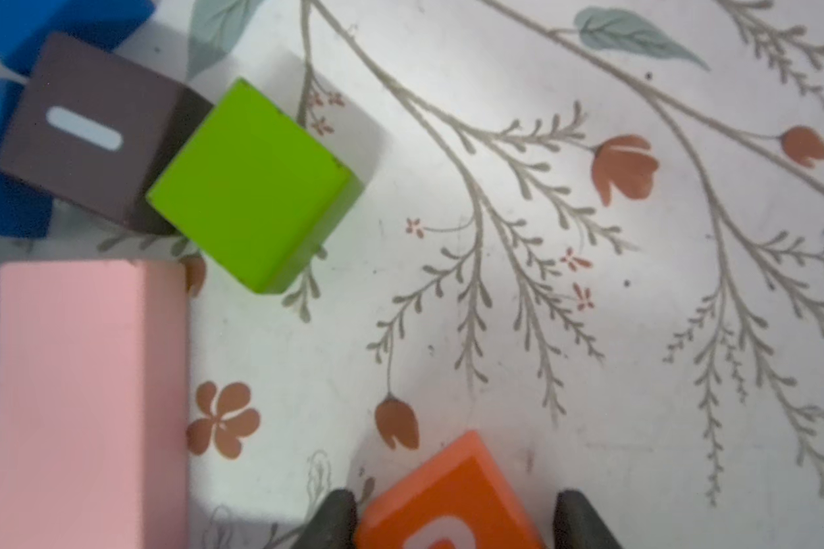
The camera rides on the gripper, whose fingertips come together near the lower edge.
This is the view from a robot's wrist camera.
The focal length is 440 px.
**Tell me which way, left or right, the TCP should go for the long pink block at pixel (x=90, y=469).
A: right
B: left**
B: left

